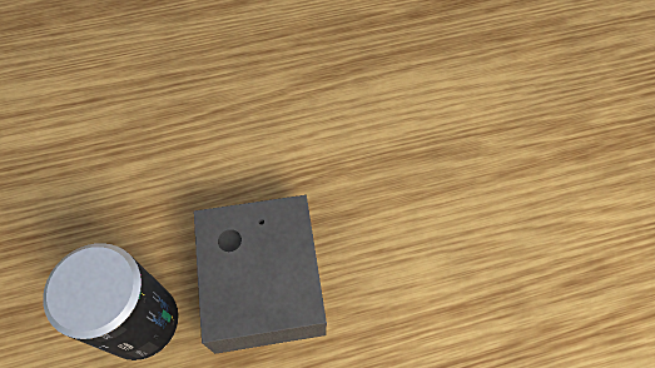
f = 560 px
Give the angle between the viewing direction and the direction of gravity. 24°
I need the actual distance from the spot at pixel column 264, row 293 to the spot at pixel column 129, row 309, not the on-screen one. 106 millimeters
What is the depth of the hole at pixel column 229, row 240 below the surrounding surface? 11 millimeters
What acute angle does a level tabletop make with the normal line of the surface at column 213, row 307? 90°
